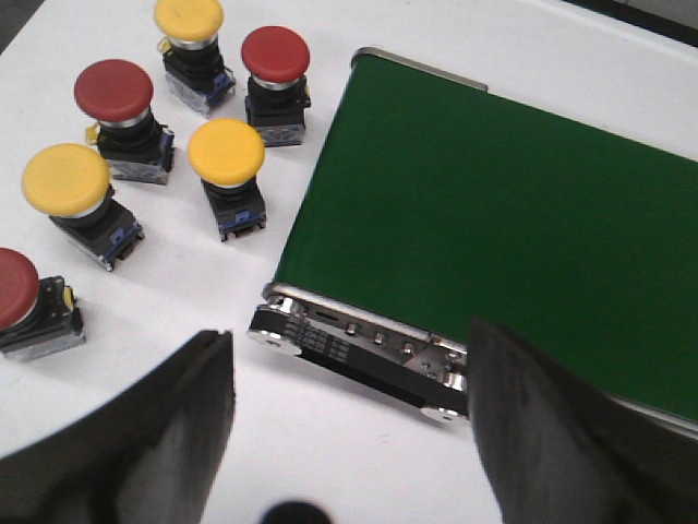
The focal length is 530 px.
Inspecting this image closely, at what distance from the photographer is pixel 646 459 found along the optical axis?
68mm

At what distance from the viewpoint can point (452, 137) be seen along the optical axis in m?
0.298

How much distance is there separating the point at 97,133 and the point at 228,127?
0.289ft

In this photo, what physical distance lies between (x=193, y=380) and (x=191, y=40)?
0.254 meters

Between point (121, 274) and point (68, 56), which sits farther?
point (68, 56)

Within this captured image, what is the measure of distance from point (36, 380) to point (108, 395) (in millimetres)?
38

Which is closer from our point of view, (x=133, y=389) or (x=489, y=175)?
(x=133, y=389)

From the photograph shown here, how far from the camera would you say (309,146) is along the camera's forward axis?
0.363m

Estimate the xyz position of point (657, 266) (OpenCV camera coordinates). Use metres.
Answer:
(0.161, 0.015, 0.283)

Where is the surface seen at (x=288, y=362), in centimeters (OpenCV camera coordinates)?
(-3.5, 7.2, 30.7)

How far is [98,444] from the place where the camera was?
70mm

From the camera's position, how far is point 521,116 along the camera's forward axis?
1.017 ft

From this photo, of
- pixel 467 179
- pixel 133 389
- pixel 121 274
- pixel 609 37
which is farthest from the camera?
pixel 609 37

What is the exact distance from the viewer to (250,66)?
29.3cm

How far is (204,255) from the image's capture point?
1.062 feet

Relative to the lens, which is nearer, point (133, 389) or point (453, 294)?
point (133, 389)

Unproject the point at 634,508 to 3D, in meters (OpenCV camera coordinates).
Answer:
(0.035, 0.033, 0.065)

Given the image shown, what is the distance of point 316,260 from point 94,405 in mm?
145

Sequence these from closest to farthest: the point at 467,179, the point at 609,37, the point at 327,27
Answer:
the point at 467,179, the point at 327,27, the point at 609,37

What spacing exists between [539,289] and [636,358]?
0.181 ft

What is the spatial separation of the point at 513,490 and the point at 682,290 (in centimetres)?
23.1

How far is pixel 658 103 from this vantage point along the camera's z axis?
42.0 cm

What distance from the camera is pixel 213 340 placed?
112mm
